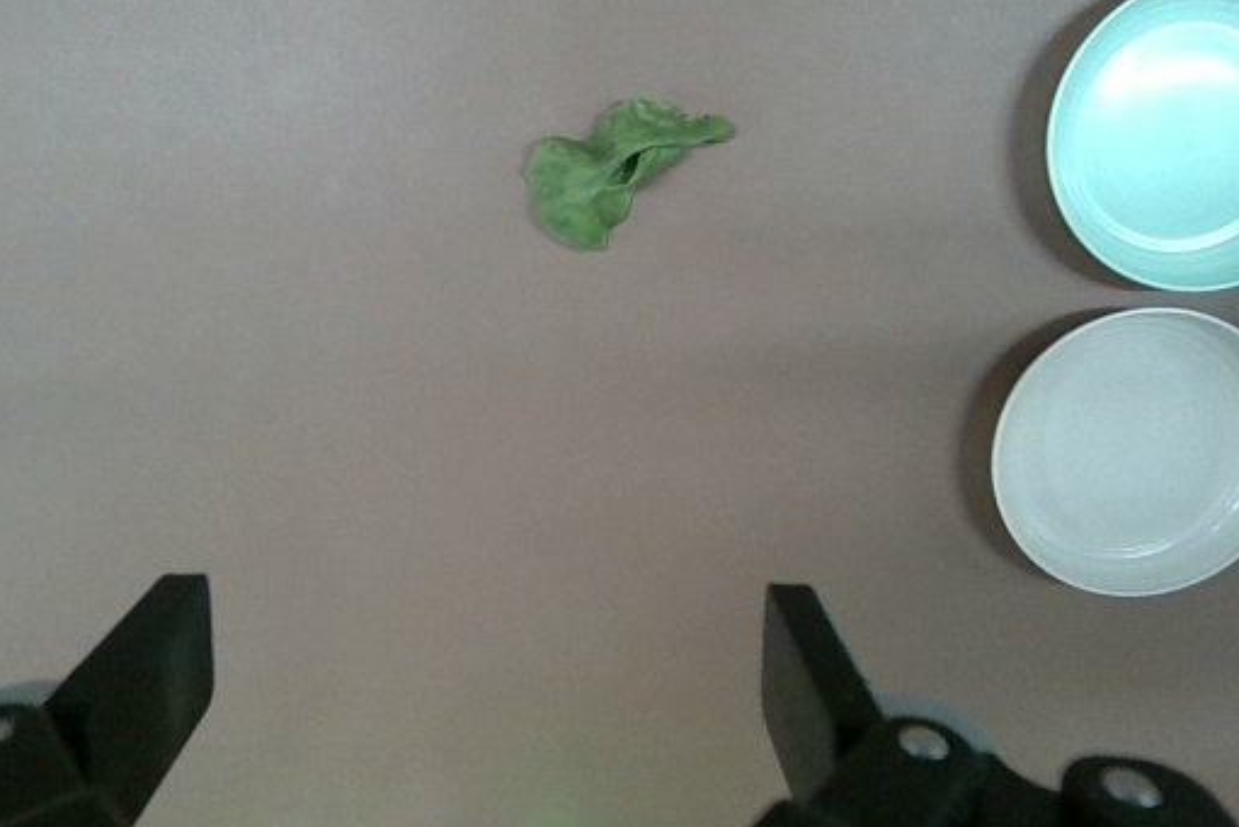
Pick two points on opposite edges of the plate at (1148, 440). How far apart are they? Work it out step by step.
Physical size ≈ 19.5 cm
Edges: (1145, 309), (1145, 592)
Size in the image = 592 - 309 = 283 px
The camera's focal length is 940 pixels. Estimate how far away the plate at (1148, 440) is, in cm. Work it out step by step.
Distance = focal length · physical size / size in the image = 940 · 19.5 / 283 = 64.8 cm
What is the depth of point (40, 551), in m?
0.662
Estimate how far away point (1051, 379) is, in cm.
62.0
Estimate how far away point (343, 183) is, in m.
0.617
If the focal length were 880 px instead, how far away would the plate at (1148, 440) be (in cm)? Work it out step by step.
Distance = focal length · physical size / size in the image = 880 · 19.5 / 283 = 60.6 cm
